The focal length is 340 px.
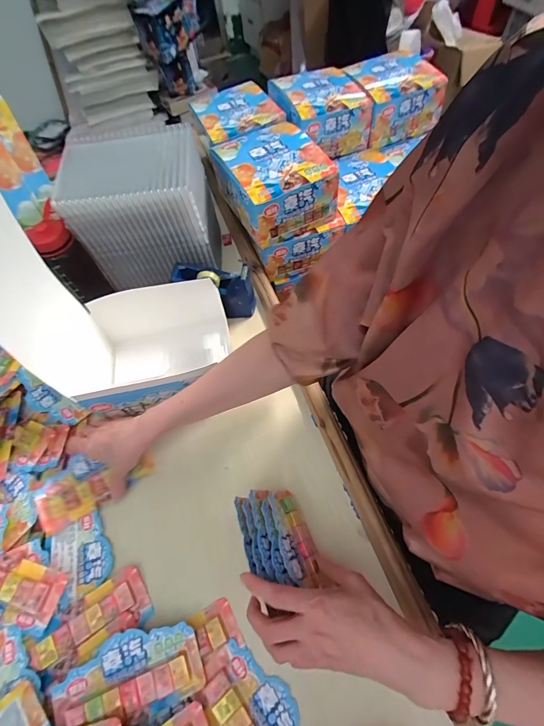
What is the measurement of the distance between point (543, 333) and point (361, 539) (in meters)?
0.346

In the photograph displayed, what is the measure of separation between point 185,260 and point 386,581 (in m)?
0.544

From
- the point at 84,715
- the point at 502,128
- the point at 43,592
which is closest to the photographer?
the point at 502,128

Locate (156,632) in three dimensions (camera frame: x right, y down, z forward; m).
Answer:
(-0.126, 0.293, 0.371)

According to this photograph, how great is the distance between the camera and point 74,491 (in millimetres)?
446

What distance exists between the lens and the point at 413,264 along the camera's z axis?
0.719 feet

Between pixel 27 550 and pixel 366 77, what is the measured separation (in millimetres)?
983

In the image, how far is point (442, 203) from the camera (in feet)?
0.622

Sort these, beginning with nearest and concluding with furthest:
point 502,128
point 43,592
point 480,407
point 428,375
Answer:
point 502,128 → point 480,407 → point 428,375 → point 43,592

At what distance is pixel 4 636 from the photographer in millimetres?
370

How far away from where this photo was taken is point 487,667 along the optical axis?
26.3cm

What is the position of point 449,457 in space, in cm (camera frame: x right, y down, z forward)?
(12.8, 6.8, 24.5)

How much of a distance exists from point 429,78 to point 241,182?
17.67 inches

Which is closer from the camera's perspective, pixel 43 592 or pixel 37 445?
pixel 43 592

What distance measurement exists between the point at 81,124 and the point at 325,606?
7.473 ft

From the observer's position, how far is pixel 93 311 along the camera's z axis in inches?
20.63

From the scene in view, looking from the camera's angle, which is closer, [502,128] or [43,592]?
[502,128]

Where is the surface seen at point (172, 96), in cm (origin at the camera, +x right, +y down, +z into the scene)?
(-47.8, -127.3, 163.0)

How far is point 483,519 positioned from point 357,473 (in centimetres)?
20.4

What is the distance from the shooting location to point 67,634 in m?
0.376

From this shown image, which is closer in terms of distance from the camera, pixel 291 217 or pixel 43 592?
pixel 43 592

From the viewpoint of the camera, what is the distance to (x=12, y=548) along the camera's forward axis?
422 millimetres

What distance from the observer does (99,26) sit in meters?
1.407
